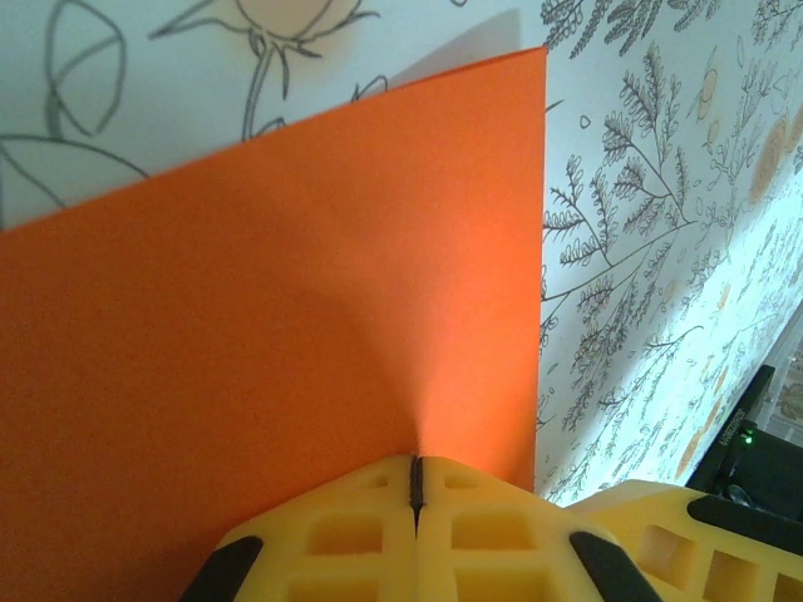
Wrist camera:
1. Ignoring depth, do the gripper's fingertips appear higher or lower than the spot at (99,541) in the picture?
The gripper's fingertips are higher in the picture.
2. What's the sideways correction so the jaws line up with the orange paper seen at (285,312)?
From here, 1.7cm to the left.
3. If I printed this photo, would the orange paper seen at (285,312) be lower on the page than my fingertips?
No.
